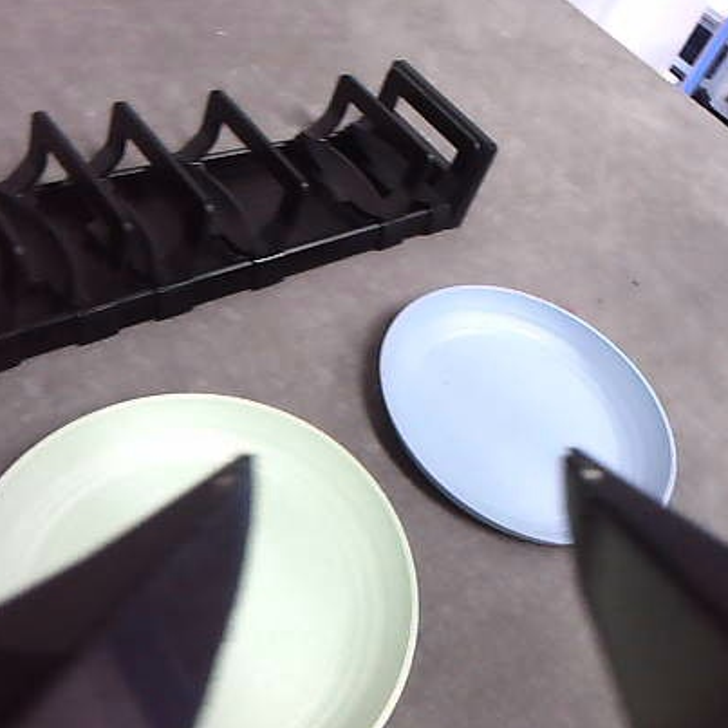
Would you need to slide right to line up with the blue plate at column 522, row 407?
Yes.
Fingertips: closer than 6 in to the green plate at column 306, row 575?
No.
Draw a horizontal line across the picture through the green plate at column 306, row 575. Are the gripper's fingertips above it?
Yes.
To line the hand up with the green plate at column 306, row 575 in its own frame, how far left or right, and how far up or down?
Move 51 mm to the left and 190 mm down.
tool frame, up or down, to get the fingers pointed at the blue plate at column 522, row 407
For pointing at the blue plate at column 522, row 407, the required vertical shift in the tool frame is down.
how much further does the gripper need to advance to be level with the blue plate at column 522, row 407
Still 366 mm.
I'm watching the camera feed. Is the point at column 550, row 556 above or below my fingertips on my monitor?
In the 2D image, the point at column 550, row 556 is below the fingertips.
